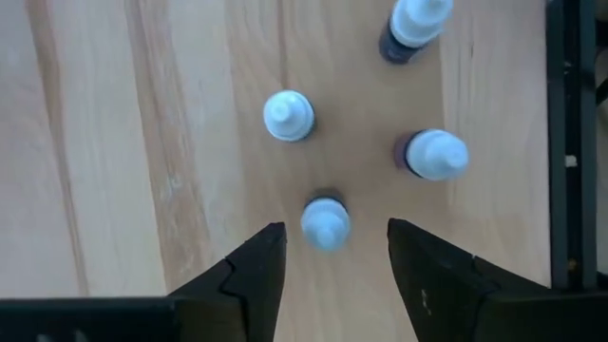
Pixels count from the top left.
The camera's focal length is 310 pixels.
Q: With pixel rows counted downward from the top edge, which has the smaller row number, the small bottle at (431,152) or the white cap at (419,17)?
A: The white cap.
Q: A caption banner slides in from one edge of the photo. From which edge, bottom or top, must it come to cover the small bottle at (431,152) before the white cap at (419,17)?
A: Bottom.
